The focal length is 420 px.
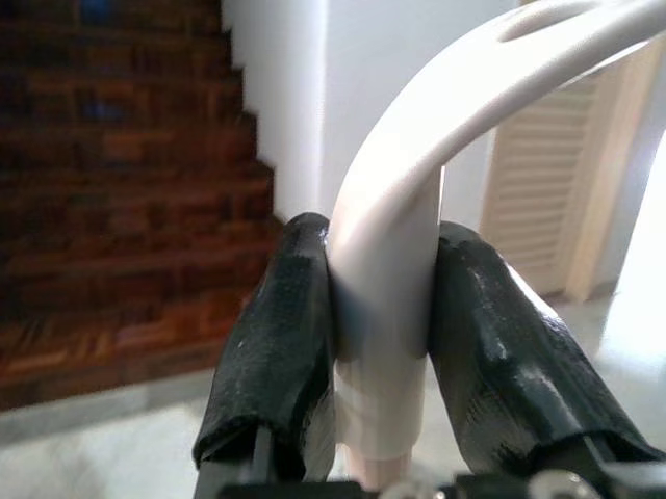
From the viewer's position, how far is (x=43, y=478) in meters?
0.89

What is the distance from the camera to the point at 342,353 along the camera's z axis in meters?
0.08

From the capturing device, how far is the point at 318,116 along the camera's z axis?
1.00 m

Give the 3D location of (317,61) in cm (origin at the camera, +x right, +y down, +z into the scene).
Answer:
(-3.4, -41.8, 97.5)

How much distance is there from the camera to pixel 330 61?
0.96m

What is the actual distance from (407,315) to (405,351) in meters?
0.01

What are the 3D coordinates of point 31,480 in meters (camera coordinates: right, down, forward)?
(-0.629, 0.501, 0.883)

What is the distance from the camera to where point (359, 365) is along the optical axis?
8.2 centimetres

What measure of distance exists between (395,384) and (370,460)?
2.6 cm

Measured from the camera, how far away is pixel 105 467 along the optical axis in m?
0.91

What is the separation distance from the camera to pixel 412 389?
92mm

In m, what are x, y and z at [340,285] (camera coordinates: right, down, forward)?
(0.001, 0.008, 0.076)

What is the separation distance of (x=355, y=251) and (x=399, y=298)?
0.037 ft

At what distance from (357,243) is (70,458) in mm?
1133

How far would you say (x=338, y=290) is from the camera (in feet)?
0.25

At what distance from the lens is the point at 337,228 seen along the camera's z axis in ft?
0.24

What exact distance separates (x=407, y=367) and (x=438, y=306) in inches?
0.75

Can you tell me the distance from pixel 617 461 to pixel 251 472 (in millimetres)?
67
